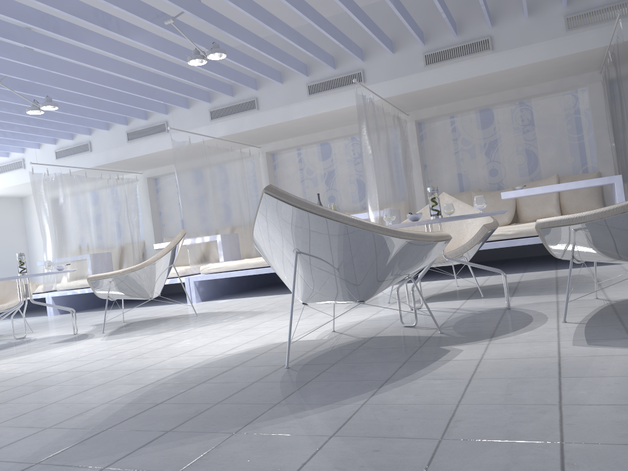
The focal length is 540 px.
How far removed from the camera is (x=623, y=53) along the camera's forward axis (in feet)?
14.5

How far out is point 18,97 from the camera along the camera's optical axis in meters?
6.05

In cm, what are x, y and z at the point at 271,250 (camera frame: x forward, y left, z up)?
(246, 19, -7)

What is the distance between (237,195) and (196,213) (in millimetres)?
989

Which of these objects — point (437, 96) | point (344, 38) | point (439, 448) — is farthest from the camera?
point (437, 96)

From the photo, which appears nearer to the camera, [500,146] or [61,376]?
[61,376]

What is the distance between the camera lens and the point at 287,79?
21.6 ft

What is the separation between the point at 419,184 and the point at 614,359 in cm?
535

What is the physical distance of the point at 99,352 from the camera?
330 centimetres

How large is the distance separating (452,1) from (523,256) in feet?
9.87

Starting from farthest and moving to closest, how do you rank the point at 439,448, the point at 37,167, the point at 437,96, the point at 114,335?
the point at 37,167, the point at 437,96, the point at 114,335, the point at 439,448

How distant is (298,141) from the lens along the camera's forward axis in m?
7.65

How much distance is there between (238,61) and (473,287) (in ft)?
11.0

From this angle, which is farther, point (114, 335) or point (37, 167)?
point (37, 167)

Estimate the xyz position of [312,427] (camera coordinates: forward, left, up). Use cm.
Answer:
(147, 0, -52)

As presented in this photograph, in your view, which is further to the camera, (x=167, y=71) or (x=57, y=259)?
(x=57, y=259)

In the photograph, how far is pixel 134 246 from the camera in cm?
852

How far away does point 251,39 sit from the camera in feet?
17.3

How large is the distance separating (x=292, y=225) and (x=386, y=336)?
2.55 feet

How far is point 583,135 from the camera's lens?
637 cm

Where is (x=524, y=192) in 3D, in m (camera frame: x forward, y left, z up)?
(5.34, -2.06, 0.42)

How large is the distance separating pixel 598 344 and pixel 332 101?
4886 mm

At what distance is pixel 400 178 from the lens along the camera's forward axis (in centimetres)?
617
